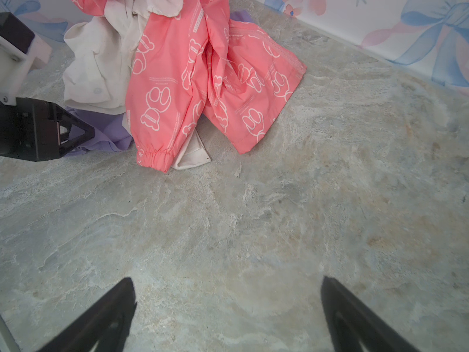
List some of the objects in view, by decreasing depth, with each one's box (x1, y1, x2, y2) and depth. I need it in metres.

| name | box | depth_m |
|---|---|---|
| purple cloth | [230, 10, 255, 23] | 0.399 |
| white cloth garment | [63, 0, 183, 115] | 0.353 |
| pink paw print garment | [126, 0, 306, 172] | 0.294 |

